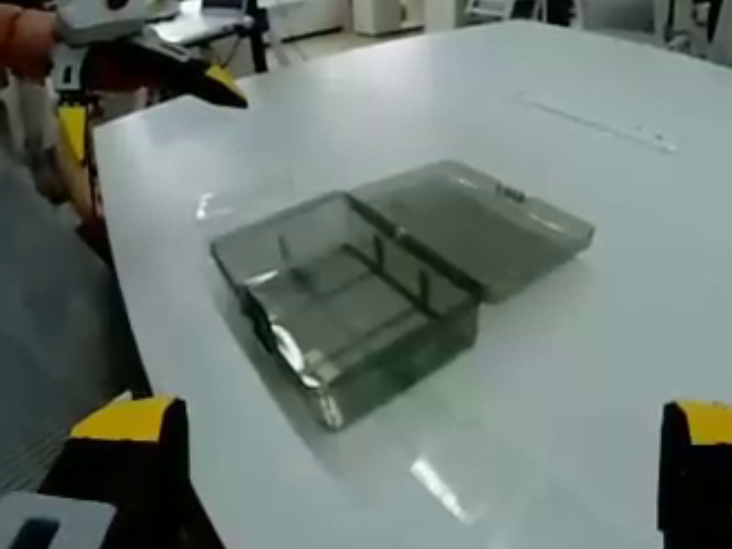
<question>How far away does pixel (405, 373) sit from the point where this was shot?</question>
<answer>25.4 cm</answer>
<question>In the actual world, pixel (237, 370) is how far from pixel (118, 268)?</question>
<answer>18.6 cm</answer>
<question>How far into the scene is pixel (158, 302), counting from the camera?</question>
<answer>34.9 cm</answer>
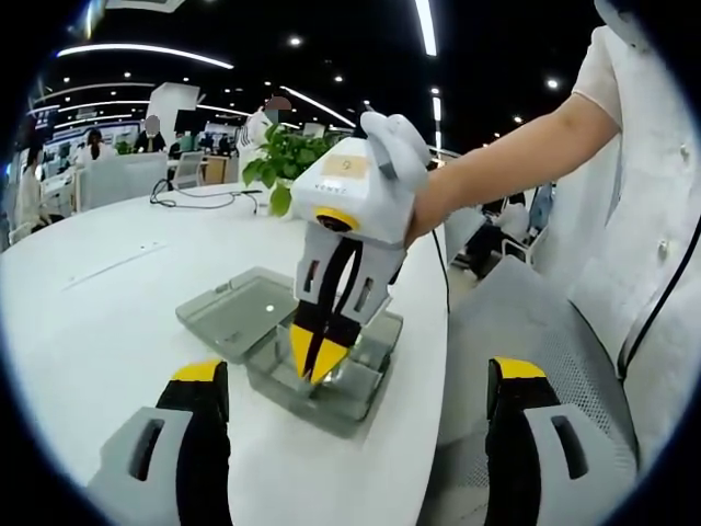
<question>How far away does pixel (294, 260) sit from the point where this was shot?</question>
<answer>45.4 cm</answer>
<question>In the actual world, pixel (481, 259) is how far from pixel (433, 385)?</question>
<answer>265.2 cm</answer>
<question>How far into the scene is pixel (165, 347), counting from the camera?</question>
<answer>18.0 cm</answer>
